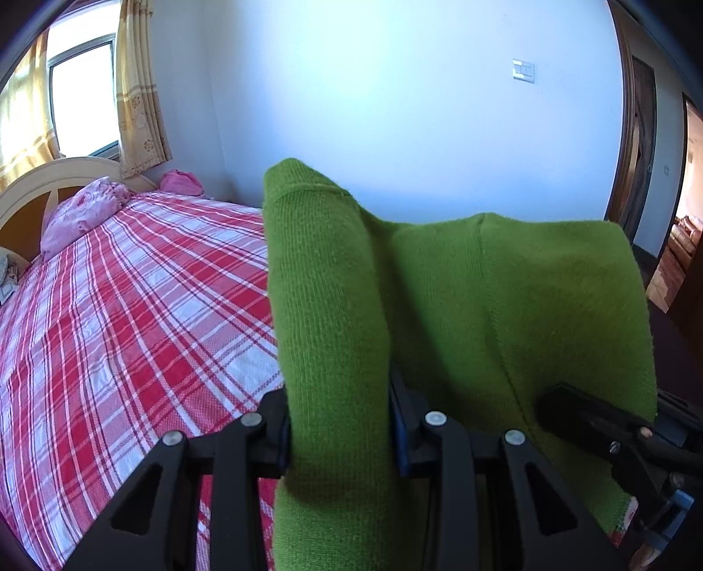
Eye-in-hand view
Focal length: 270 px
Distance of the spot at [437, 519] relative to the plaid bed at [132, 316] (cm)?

40

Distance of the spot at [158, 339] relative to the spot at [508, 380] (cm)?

33

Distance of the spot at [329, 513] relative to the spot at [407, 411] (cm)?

4

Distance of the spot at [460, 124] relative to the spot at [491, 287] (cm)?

96

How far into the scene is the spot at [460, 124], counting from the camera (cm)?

75

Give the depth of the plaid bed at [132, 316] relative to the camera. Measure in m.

0.30

